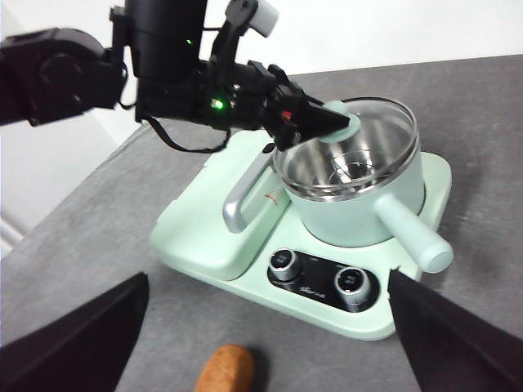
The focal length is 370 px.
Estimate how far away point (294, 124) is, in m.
0.36
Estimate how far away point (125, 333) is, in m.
0.11
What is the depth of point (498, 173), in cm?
48.2
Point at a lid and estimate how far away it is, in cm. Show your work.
Location: (325, 169)
Endpoints: (302, 197), (399, 103)
Apparent size = sqrt((399 - 302)^2 + (197 - 103)^2) = 135 px
Real size: about 15.6 cm
Distance from the camera = focal length * real size / apparent size = 370 * 15.6 / 135 = 42.8 cm
